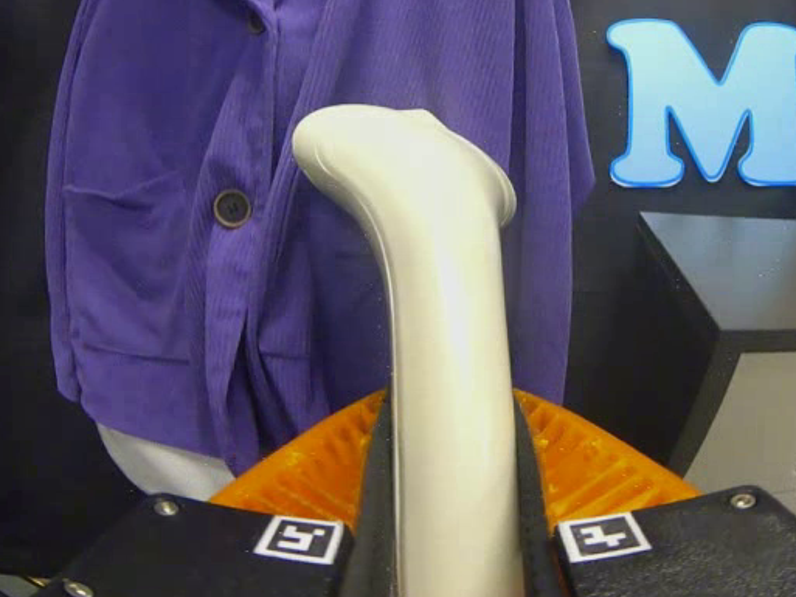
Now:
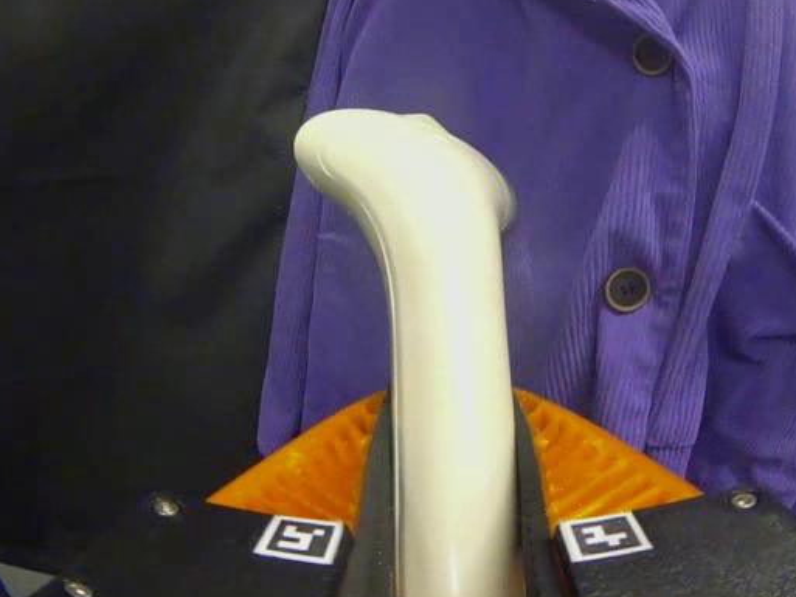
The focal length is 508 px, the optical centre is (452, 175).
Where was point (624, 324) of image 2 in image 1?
[224, 232]
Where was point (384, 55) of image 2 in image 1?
[100, 46]
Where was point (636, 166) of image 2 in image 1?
[232, 106]
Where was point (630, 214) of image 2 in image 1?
[223, 143]
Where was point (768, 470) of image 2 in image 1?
hidden
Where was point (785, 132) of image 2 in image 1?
[364, 65]
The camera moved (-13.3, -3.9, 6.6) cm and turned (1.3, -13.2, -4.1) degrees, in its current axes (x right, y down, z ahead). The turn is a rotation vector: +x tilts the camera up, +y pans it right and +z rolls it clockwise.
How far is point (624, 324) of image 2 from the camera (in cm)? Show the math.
Same point in image 1: (224, 232)
Lens distortion: too large to triangulate
Depth ~ 19.6 cm
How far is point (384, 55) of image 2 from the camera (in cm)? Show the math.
Same point in image 1: (100, 46)
Lens distortion: too large to triangulate
Depth ~ 28.0 cm
